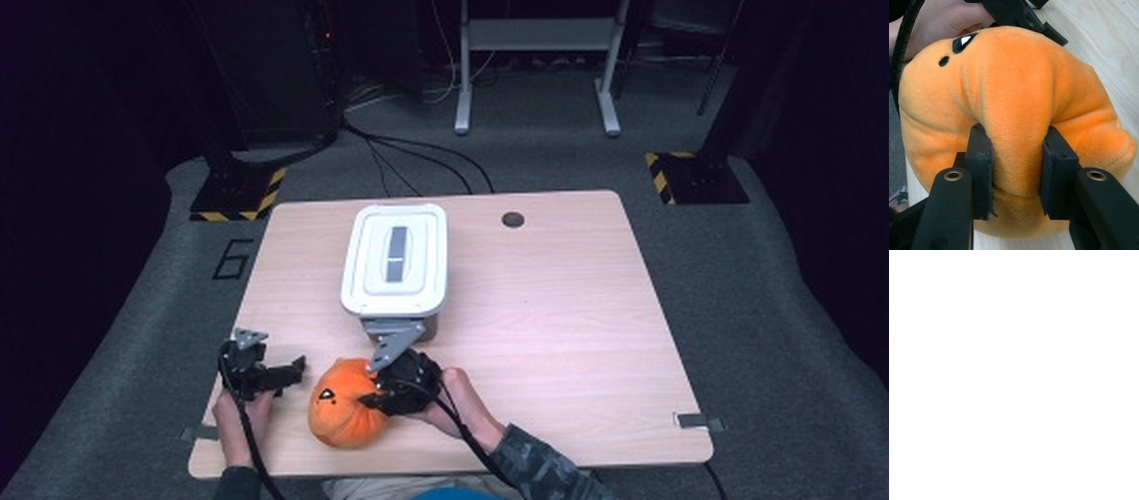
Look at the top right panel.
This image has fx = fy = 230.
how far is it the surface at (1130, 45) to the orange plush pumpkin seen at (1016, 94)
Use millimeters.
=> Just about 247 mm.
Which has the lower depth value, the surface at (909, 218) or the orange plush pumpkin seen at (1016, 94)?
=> That's the surface at (909, 218).
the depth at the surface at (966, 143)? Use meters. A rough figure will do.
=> About 0.09 m from the camera.
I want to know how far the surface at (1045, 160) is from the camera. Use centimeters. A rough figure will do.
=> I'd say 8 cm.
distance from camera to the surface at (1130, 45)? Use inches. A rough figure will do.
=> It's about 11 in away.
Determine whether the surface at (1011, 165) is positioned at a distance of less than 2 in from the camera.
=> no
